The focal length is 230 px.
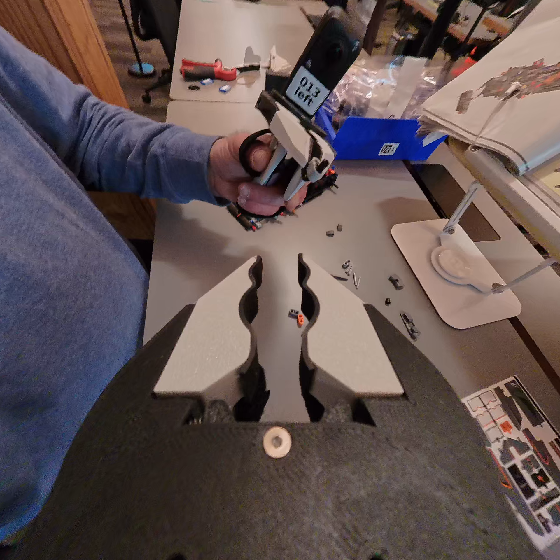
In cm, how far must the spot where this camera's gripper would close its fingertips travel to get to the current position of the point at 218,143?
20.9

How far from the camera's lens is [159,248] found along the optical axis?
1.291ft

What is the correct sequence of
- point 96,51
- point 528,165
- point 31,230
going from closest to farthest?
point 31,230
point 528,165
point 96,51

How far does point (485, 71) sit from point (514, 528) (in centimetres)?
55.5

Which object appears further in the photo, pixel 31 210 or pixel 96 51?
pixel 96 51

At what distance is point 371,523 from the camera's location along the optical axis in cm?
3.9

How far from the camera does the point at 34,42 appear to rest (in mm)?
436

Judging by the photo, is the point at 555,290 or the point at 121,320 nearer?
the point at 121,320

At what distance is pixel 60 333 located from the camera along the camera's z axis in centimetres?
20.5

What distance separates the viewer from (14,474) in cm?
18.2

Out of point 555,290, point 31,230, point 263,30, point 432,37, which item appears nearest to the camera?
point 31,230

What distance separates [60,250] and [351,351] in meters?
0.272

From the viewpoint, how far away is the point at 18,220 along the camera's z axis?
188 mm

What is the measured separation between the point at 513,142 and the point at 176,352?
1.396ft

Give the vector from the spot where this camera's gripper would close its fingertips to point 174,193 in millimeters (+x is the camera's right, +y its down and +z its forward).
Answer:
(-148, -106, 177)

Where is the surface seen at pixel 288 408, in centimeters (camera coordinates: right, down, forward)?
(1.1, 16.2, 29.7)

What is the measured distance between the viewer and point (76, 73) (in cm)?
47.8

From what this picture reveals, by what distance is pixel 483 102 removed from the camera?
33.9cm

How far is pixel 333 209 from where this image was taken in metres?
0.489

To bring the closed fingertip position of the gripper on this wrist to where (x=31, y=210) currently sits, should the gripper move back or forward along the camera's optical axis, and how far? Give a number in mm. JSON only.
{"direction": "forward", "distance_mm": 48}

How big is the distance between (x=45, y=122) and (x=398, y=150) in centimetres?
65.7

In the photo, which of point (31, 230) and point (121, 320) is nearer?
point (31, 230)

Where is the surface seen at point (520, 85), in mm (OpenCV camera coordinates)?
(320, -259, 313)

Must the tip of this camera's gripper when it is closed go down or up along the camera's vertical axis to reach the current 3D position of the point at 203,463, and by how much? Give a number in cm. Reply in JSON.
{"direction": "down", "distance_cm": 5.1}

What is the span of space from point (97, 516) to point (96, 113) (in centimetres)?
44.8

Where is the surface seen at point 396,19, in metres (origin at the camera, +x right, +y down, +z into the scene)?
(1.993, -4.462, 4.018)

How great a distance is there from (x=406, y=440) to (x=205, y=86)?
2.991 feet
